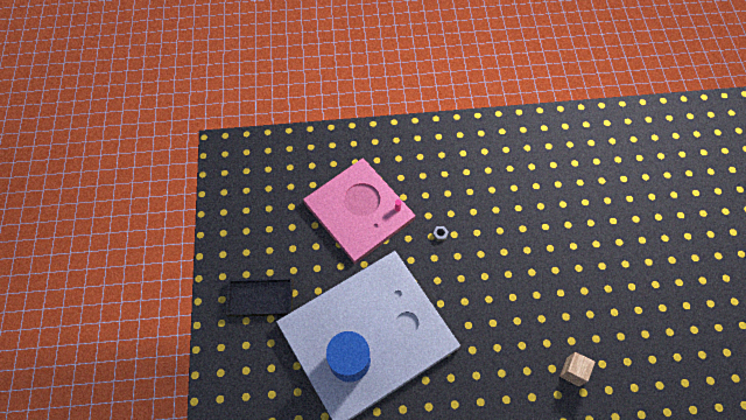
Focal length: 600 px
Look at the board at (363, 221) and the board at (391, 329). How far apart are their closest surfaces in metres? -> 0.018
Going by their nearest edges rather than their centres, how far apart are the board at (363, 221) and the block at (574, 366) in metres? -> 0.284
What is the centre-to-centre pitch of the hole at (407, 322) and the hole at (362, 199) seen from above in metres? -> 0.197
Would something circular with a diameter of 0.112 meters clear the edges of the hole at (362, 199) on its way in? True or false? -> False
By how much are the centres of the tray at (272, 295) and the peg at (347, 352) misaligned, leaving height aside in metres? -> 0.156
